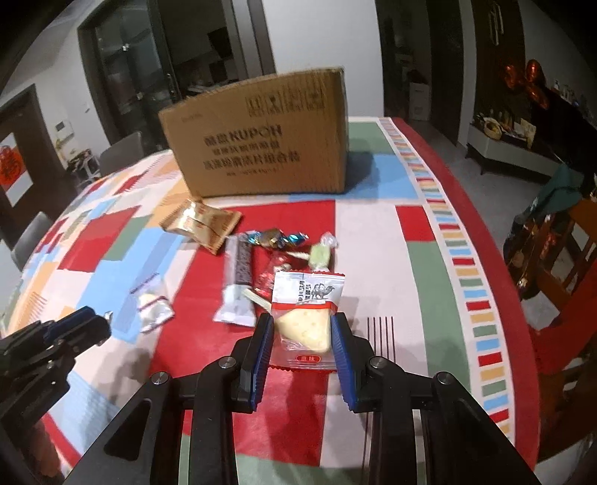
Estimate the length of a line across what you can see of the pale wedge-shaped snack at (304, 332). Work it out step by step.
Real size ≈ 2.2 cm
Endpoints: (304, 308), (304, 346)
Size in the image = 346 − 308 = 38 px
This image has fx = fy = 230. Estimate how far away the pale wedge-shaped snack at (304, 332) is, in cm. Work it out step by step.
Depth = focal length × real size ÷ size in the image = 230 × 2.2 ÷ 38 = 13.3 cm
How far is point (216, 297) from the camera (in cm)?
20.3
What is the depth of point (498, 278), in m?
0.162
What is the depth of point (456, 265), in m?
0.185
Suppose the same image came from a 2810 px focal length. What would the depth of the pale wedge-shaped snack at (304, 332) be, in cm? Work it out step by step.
Depth = focal length × real size ÷ size in the image = 2810 × 2.2 ÷ 38 = 162.7 cm
